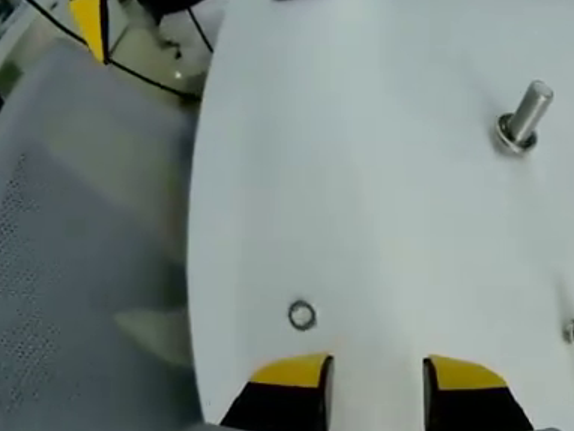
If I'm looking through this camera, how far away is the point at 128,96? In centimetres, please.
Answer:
24.4
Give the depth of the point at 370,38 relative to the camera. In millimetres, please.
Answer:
282
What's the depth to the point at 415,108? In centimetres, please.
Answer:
23.5
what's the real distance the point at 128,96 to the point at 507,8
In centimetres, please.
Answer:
44.7
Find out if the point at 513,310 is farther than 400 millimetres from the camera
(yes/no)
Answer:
no
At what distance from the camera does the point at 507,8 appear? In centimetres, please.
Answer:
27.6
